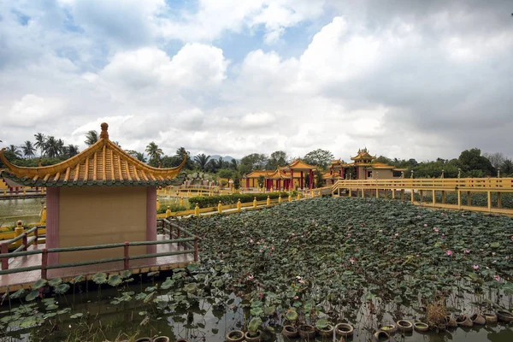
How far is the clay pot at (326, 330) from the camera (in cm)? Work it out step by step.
Endpoints: (316, 329), (334, 329)
Real span ≈ 31.5 cm
Apparent span = 334 - 316 = 18 px
Focal length ≈ 300 px
Distance = focal length · real span / apparent span = 300 · 31.5 / 18 = 525.0 cm
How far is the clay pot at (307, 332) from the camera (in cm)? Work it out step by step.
Endpoints: (298, 332), (316, 332)
Real span ≈ 29.7 cm
Apparent span = 316 - 298 = 18 px
Distance = focal length · real span / apparent span = 300 · 29.7 / 18 = 495.0 cm
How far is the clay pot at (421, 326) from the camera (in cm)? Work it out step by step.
Endpoints: (413, 326), (429, 326)
Real span ≈ 28.6 cm
Apparent span = 429 - 413 = 16 px
Distance = focal length · real span / apparent span = 300 · 28.6 / 16 = 536.2 cm
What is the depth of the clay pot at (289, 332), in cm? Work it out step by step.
Endpoints: (281, 331), (298, 331)
Real span ≈ 28.8 cm
Apparent span = 298 - 281 = 17 px
Distance = focal length · real span / apparent span = 300 · 28.8 / 17 = 508.2 cm
